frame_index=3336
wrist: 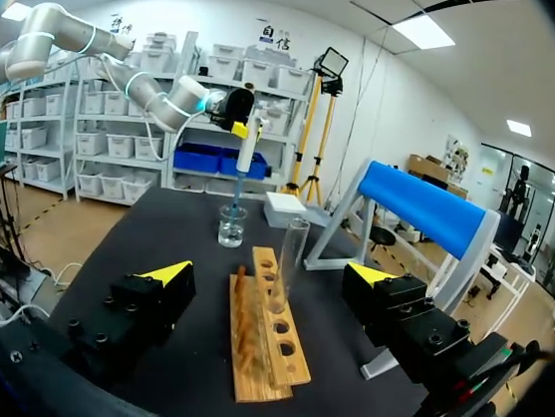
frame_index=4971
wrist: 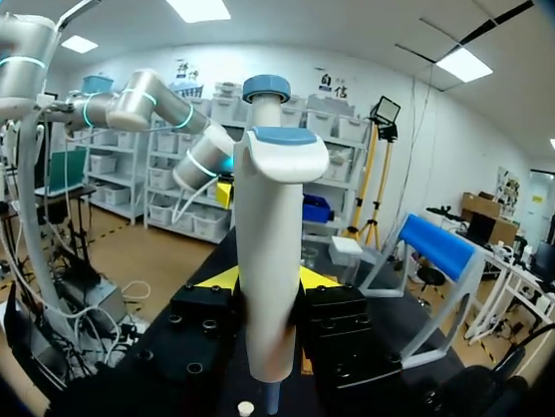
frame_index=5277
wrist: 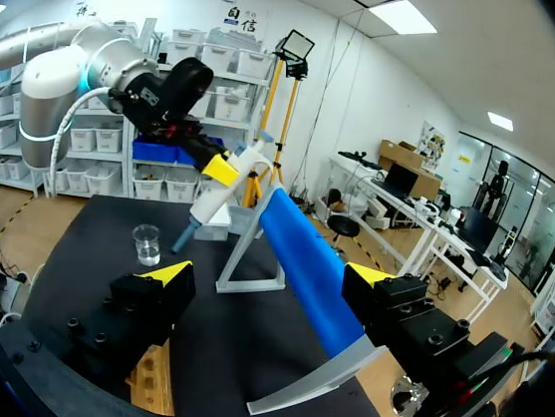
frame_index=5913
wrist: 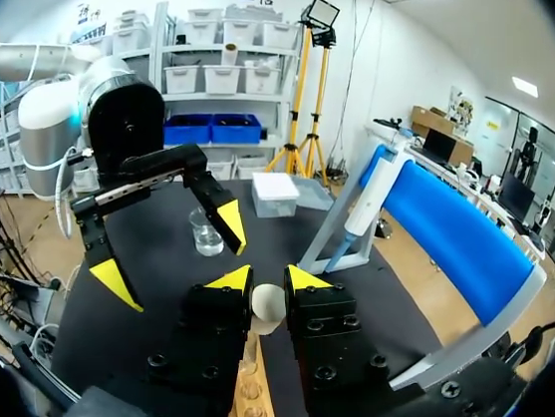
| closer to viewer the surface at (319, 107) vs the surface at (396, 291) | the surface at (396, 291) |
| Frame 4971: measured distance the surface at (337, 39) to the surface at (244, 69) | 4.1 ft |
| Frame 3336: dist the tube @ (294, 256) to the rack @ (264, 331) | 0.3 ft |
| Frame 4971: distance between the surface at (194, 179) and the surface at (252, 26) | 8.0 ft |
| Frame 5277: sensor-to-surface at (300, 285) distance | 0.8 ft |
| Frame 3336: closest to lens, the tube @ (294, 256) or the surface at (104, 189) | the tube @ (294, 256) |
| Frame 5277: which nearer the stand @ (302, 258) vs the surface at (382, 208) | the stand @ (302, 258) |
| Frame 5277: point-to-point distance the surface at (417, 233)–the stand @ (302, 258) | 11.8 ft |
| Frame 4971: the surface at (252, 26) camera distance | 5.8 ft |
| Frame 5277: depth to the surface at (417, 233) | 9.7 ft |
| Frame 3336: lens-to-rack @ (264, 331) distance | 0.7 ft |
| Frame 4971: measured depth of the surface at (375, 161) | 7.8 ft |
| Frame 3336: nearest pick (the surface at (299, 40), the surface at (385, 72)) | the surface at (299, 40) |
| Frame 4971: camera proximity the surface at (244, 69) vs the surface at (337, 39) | the surface at (337, 39) |
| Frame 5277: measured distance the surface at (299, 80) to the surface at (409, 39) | 5.7 ft |
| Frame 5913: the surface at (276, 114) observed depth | 7.0 ft |
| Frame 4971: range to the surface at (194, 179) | 1.6 ft |
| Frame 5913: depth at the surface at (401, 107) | 8.0 ft |
